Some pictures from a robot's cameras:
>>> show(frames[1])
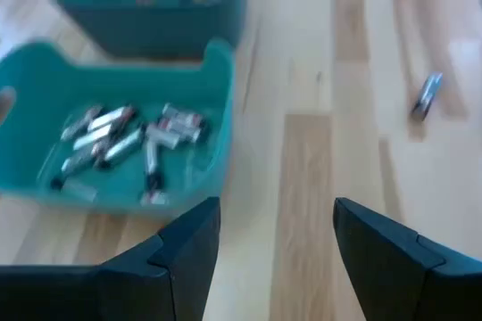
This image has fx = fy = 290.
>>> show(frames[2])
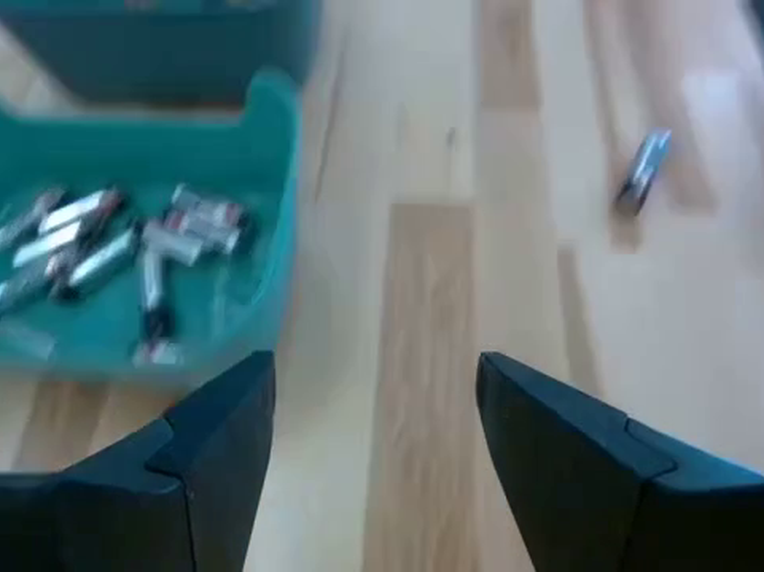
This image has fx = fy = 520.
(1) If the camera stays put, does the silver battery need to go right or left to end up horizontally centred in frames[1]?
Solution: right
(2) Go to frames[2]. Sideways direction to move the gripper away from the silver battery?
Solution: right
